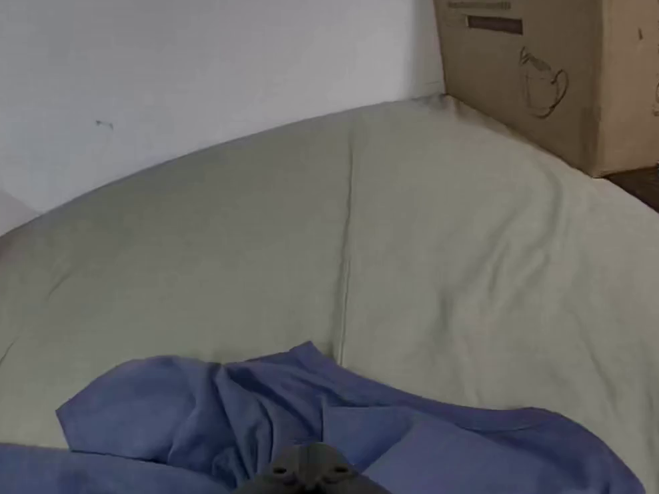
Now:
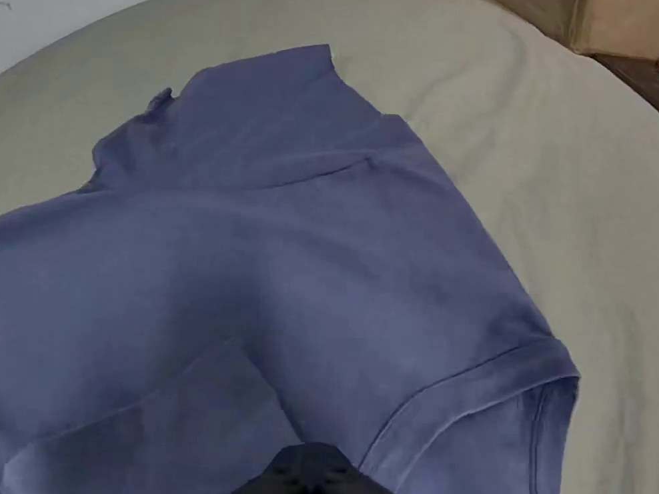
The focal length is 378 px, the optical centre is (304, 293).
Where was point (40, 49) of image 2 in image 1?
[135, 173]
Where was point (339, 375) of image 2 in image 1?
[487, 409]
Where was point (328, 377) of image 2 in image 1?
[481, 411]
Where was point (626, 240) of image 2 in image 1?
[639, 312]
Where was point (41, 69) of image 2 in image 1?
[149, 193]
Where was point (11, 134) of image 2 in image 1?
[146, 249]
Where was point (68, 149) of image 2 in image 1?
[225, 269]
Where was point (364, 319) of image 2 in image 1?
[495, 377]
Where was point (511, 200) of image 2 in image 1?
[565, 300]
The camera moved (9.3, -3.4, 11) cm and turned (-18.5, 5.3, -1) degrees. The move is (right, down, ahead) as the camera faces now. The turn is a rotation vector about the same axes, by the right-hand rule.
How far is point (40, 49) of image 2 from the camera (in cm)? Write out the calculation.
Same point in image 1: (135, 173)
Lens distortion: too large to triangulate
Depth ≈ 63.5 cm
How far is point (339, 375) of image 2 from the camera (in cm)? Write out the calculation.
Same point in image 1: (487, 409)
Lens distortion: too large to triangulate
Depth ≈ 16.3 cm
